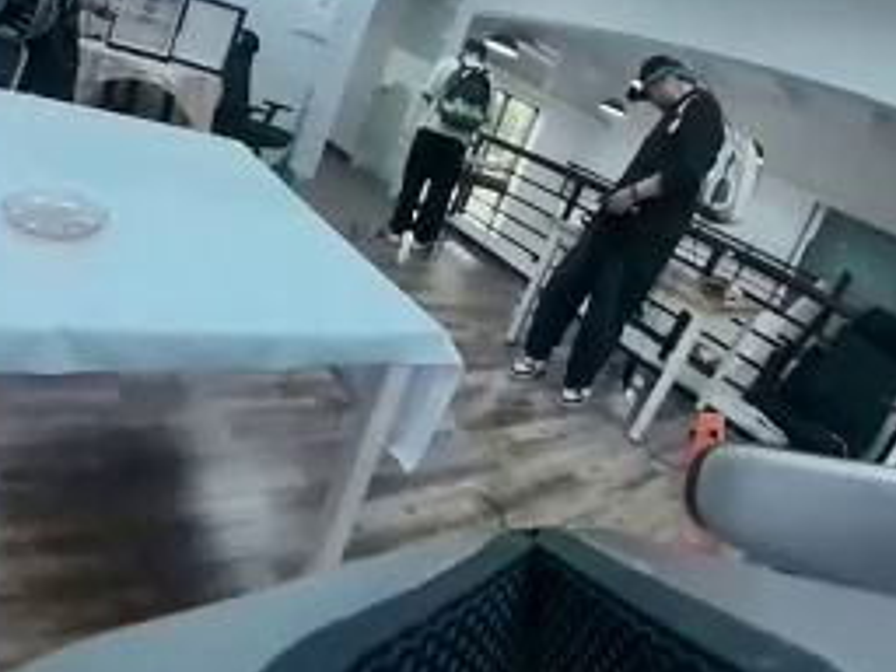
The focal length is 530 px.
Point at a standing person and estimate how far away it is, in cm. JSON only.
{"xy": [635, 218], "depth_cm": 235.6}
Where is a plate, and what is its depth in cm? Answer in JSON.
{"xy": [50, 215], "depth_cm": 62.1}
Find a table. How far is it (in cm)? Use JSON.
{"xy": [162, 271], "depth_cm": 66.4}
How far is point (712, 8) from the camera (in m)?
3.507
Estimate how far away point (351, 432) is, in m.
0.935
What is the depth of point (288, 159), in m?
4.555
